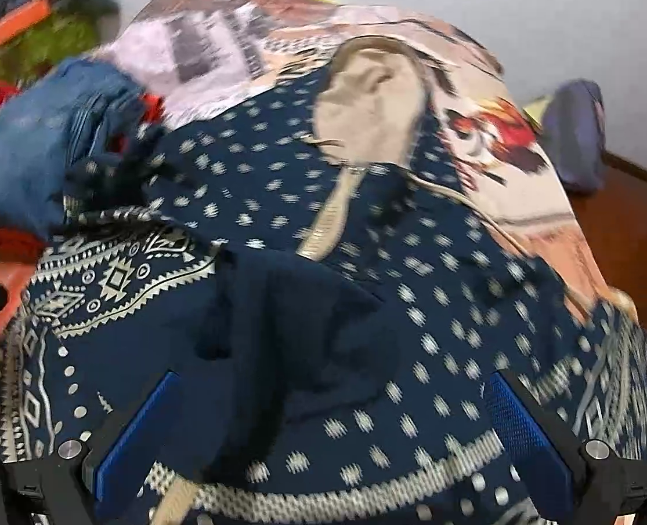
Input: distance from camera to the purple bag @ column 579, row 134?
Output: It's about 1034 mm away.
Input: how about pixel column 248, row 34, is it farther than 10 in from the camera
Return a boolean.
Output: true
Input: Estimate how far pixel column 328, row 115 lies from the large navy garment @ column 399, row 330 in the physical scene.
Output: Estimated: 234 mm.
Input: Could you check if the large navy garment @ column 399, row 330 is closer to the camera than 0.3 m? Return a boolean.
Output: true
